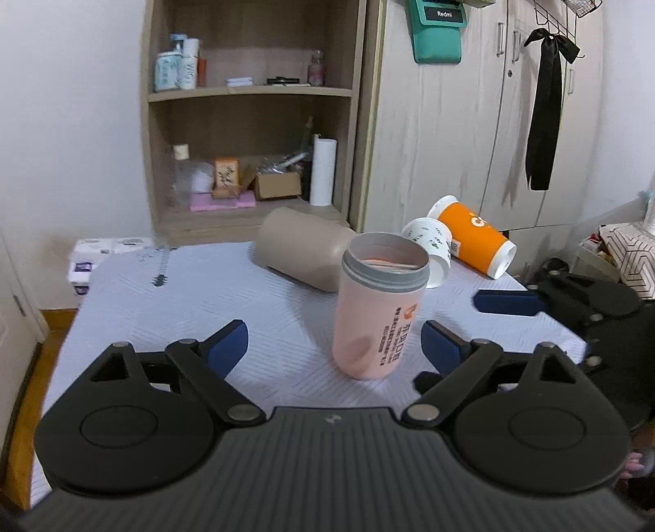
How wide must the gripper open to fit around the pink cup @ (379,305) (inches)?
Best guess: 2.2 in.
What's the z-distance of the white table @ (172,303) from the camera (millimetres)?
Estimated at 303 mm.
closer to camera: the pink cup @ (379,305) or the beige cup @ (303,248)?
The pink cup is closest.
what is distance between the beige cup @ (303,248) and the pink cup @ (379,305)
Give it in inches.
approx 6.1 in
